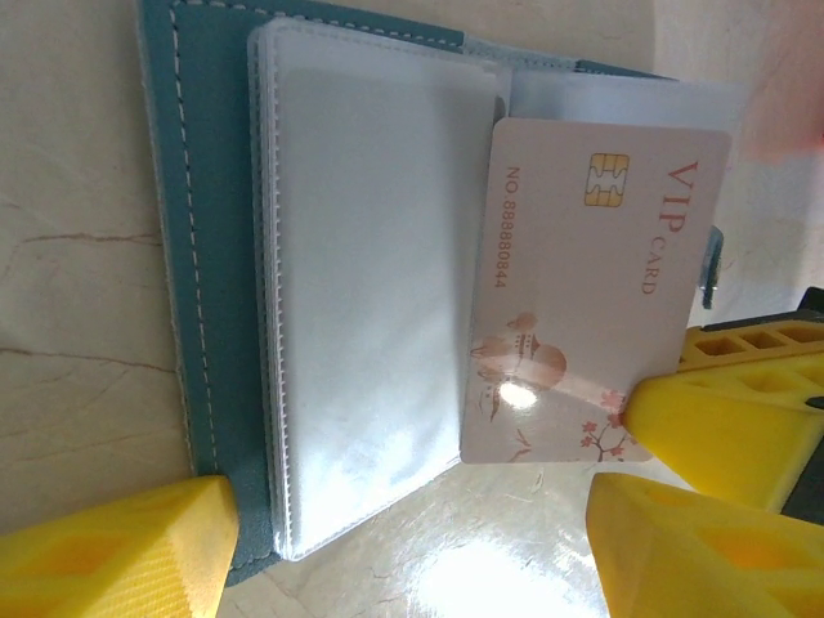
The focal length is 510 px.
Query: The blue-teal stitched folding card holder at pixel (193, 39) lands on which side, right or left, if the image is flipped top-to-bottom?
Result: left
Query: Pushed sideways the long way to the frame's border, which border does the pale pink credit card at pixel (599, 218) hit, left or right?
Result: left
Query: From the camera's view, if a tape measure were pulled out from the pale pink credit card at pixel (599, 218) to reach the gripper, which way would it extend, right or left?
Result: left
